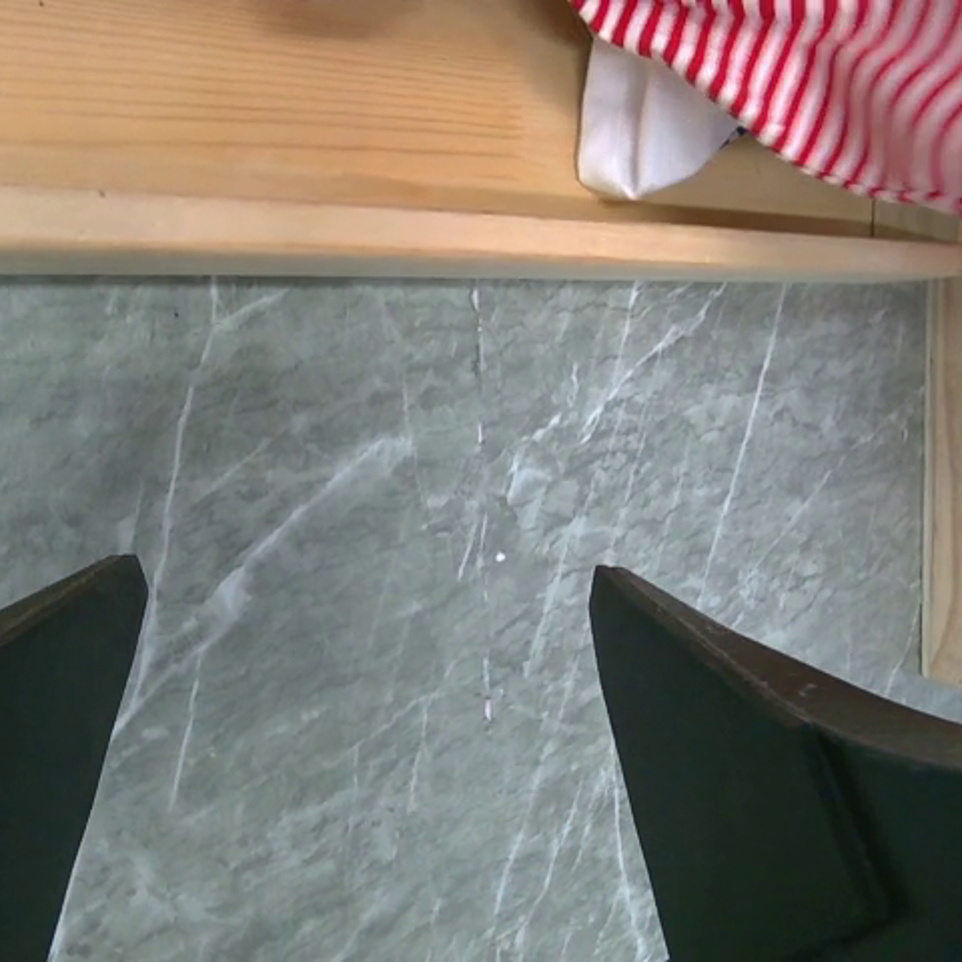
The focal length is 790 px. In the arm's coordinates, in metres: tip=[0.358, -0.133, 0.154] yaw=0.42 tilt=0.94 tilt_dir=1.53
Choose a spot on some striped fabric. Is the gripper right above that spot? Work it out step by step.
Striped fabric: pixel (894, 99)
Where the gripper would land: (171, 509)
Gap right in the picture ≈ 0.189 m
Gap up in the picture ≈ 0.132 m
Picture right, in the arm's axes = (cos(yaw), sin(yaw)) = (cos(0.42), sin(0.42)) = (0.913, 0.408)
Picture up, in the arm's axes = (-sin(yaw), cos(yaw)) = (-0.408, 0.913)
Move = gap right × picture right + gap up × picture up = 0.189 × (0.913, 0.408) + 0.132 × (-0.408, 0.913) = (0.119, 0.198) m
Target = tip + move = (0.358, -0.133) + (0.119, 0.198) = (0.477, 0.065) m
Distance to move = √(0.119² + 0.198²) = 0.231 m
Lined up (within 0.02 m)? 0.231 ≥ 0.02, so no
